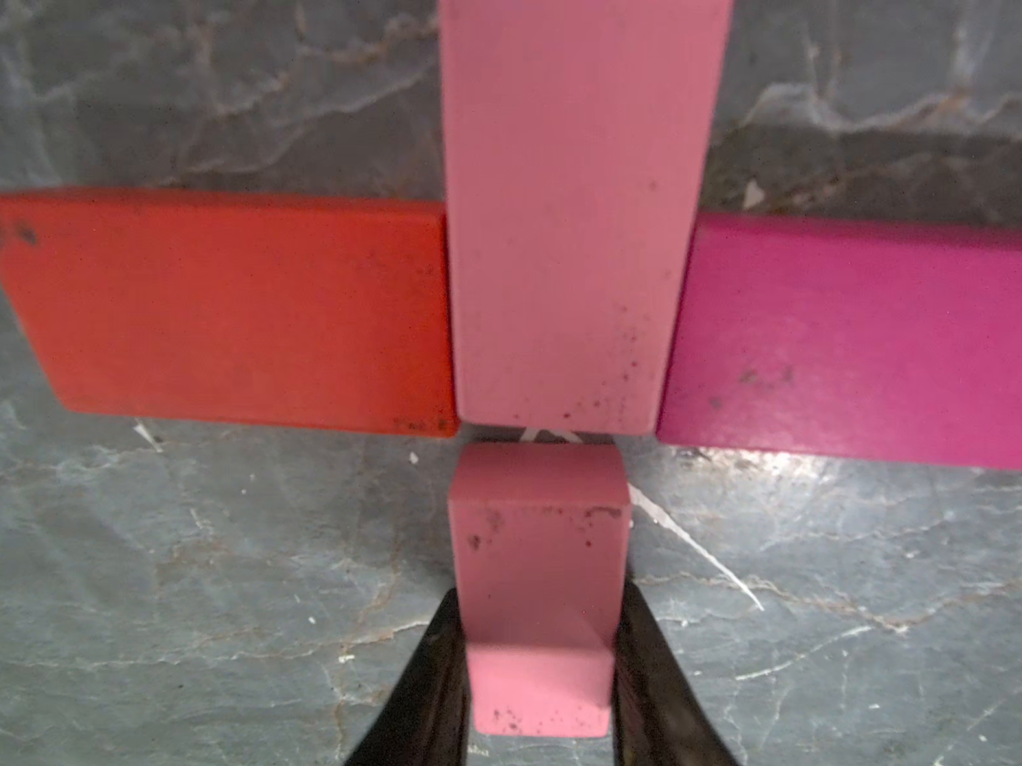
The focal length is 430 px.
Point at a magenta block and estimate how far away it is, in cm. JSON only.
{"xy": [897, 344], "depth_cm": 5.3}
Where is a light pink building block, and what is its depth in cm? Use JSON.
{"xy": [536, 551], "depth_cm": 6.9}
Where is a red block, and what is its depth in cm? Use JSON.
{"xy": [224, 309], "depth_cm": 5.6}
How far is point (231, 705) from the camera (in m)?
0.122
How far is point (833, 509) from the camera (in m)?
0.082
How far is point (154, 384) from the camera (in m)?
0.062
